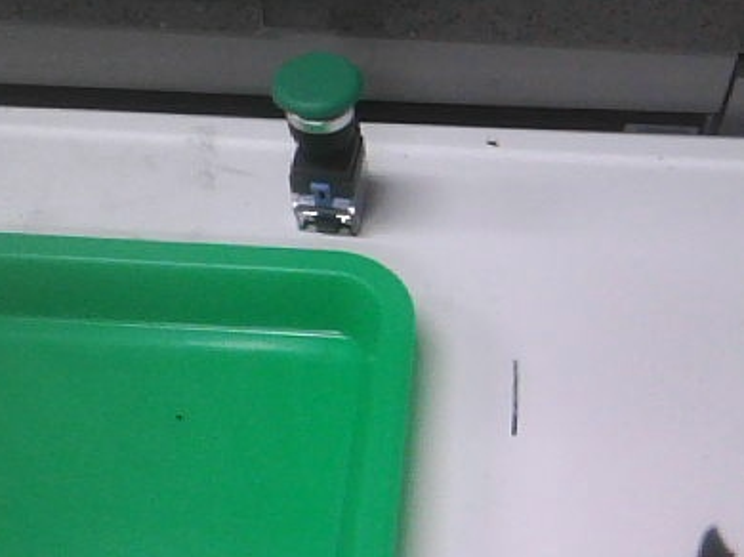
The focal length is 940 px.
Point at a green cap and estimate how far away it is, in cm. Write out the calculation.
Pixel: (319, 86)
Edges: (273, 85), (361, 85)
Size in pixels = 361 − 273 = 88 px
Actual size ≈ 3.6 cm
Depth = focal length × actual size ÷ size in pixels = 940 × 3.6 ÷ 88 = 38.5 cm
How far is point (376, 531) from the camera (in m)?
0.33
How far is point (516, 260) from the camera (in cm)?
43.5
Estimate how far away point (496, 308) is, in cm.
41.9
